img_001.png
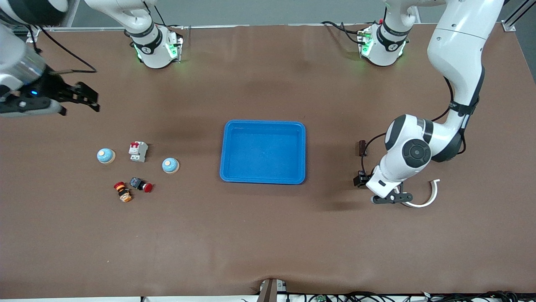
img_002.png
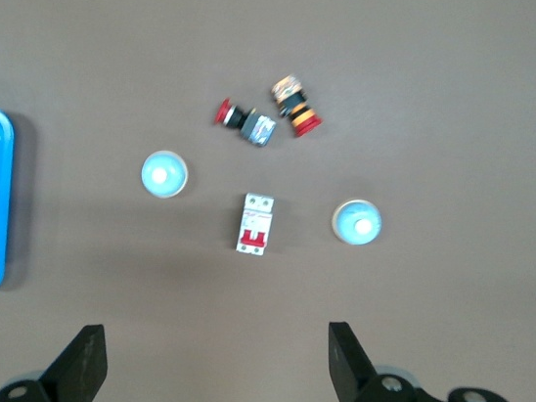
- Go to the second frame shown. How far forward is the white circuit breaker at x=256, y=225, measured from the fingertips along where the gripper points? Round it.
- 32 cm.
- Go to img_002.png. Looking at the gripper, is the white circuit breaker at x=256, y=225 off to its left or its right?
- Looks like right.
